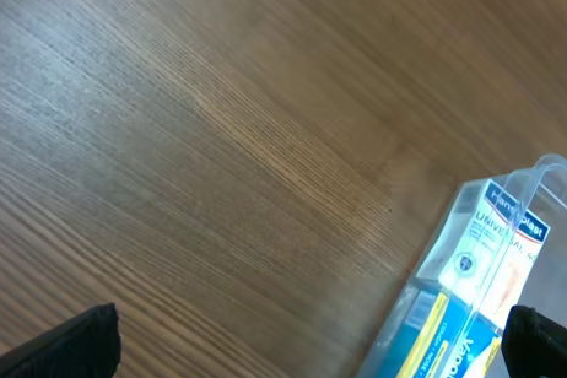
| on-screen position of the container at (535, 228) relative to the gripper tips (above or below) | above |
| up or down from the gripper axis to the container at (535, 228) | down |
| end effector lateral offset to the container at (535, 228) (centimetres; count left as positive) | -20.1 |
